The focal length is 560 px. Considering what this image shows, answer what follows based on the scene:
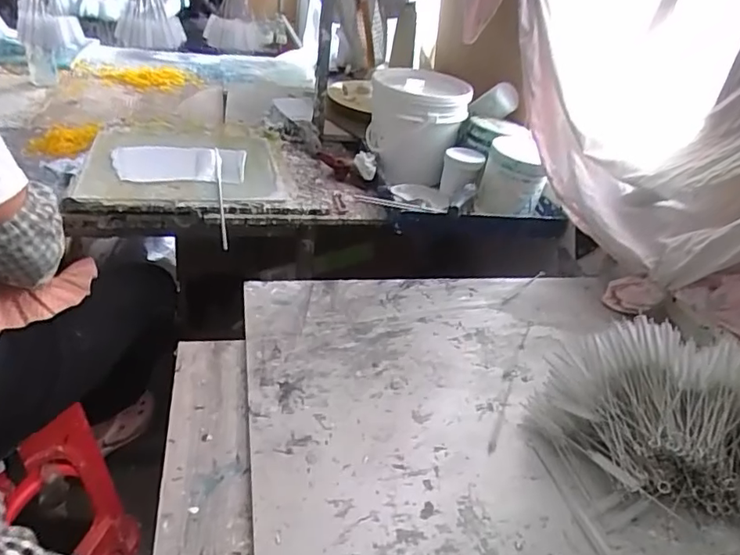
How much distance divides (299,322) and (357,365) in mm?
101

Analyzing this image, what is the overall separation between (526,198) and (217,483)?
0.675 meters

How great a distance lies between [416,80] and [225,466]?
83.4 centimetres

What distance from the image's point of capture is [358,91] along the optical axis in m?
1.303

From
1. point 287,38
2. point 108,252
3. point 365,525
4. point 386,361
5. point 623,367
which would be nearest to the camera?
point 365,525

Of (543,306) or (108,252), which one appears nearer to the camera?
(543,306)

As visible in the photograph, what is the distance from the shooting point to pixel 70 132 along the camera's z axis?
1071 millimetres

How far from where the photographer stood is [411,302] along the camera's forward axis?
0.752 meters

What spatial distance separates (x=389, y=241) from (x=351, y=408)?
1.859ft

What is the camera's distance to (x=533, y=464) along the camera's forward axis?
0.554 metres

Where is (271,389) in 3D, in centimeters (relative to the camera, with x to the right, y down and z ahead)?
(-10.5, 12.0, 59.6)

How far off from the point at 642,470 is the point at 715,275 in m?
0.270

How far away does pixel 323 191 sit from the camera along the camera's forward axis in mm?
1018

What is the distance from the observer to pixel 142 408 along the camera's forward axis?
127.7 cm

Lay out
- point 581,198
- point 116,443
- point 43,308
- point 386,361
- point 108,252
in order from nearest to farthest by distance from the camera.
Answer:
1. point 386,361
2. point 43,308
3. point 581,198
4. point 116,443
5. point 108,252

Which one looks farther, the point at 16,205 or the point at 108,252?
the point at 108,252

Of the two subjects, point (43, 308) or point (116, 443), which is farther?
point (116, 443)

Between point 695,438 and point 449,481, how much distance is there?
0.227 metres

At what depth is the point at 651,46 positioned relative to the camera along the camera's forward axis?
852 mm

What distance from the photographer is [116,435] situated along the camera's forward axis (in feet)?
3.879

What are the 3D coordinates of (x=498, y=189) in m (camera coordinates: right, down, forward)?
(0.222, -0.152, 0.963)

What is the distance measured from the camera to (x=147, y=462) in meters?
1.268

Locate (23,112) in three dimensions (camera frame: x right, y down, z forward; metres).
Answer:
(-0.704, -0.334, 1.131)
